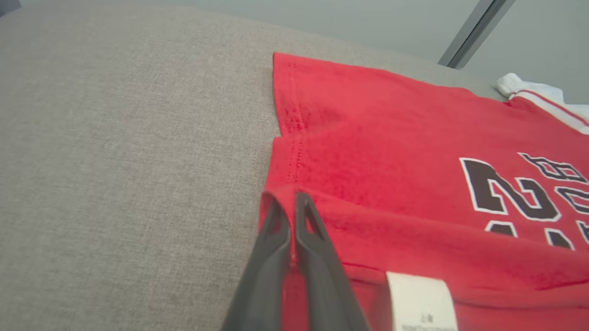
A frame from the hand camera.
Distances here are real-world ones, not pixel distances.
Straight-line distance, point x=202, y=222 to point x=86, y=317: 6.3 cm.
Seen from the camera, point x=428, y=145 lies further off than point x=202, y=222 by about 6.0 cm.
Judging by eye, point x=56, y=86 is 18.4 cm from the camera.
